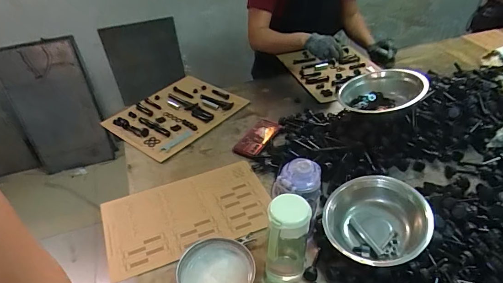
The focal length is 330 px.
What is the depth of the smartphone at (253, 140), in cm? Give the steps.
Opposite edges: (271, 120), (241, 156)
Real size parallel to the image plane ≈ 13.5 cm
Size in pixels = √((271 - 241)² + (156 - 120)²) = 47 px
Depth = focal length × real size / size in pixels = 330 × 13.5 / 47 = 94.8 cm
